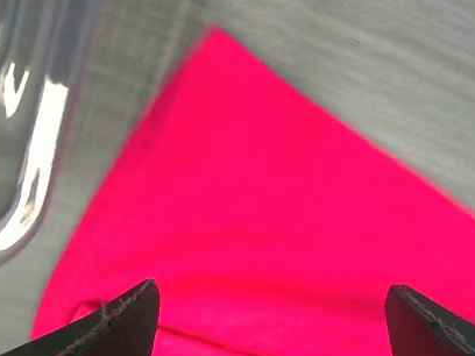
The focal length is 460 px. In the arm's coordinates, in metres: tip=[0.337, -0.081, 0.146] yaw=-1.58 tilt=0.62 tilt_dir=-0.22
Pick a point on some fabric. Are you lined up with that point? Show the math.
Fabric: at (274, 226)
Where the gripper would land if it went straight down: (244, 207)
Offset right in the picture ≈ 0.017 m
Offset up in the picture ≈ -0.012 m
Picture right, in the arm's axes = (cos(yaw), sin(yaw)) = (cos(-1.58), sin(-1.58)) = (-0.009, -1.000)
Picture up, in the arm's axes = (-sin(yaw), cos(yaw)) = (1.000, -0.009)
Move = offset right × picture right + offset up × picture up = 0.017 × (-0.009, -1.000) + (-0.012) × (1.000, -0.009) = (-0.012, -0.017) m
Goal = tip + move = (0.337, -0.081) + (-0.012, -0.017) = (0.325, -0.098) m
Length of the move = √((-0.012)² + (-0.017)²) = 0.021 m
Lined up (within 0.02 m)? 0.021 ≥ 0.02, so no
